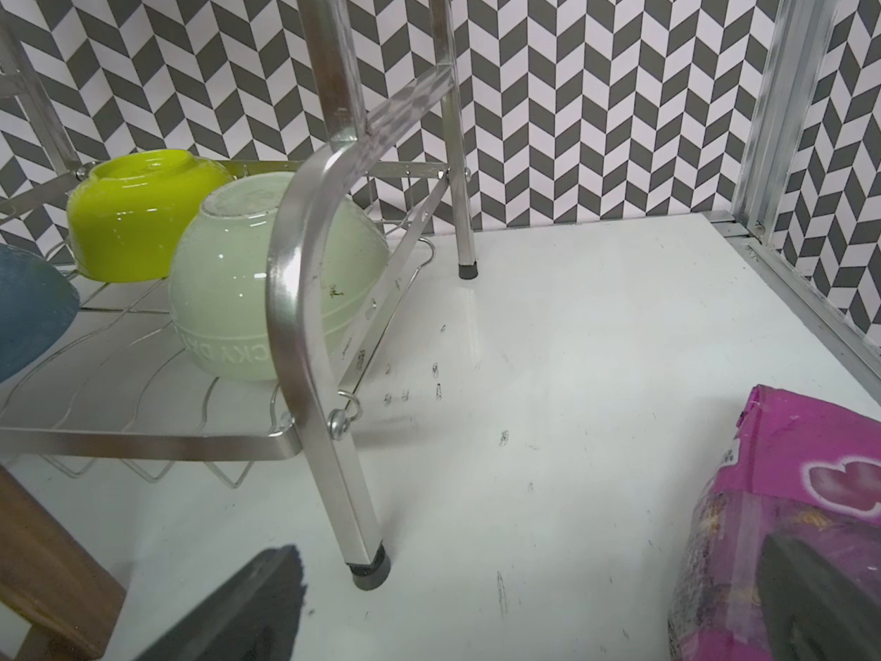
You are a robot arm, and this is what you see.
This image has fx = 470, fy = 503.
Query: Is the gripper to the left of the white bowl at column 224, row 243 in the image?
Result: No
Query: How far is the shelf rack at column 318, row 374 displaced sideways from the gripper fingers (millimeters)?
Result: 58 millimeters left
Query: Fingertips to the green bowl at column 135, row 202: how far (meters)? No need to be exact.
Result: 0.30 meters
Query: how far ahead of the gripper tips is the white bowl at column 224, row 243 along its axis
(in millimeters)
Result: 131 millimeters
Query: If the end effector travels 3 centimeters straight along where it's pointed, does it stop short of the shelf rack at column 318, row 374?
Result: Yes
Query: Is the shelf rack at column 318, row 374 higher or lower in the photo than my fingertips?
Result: Higher
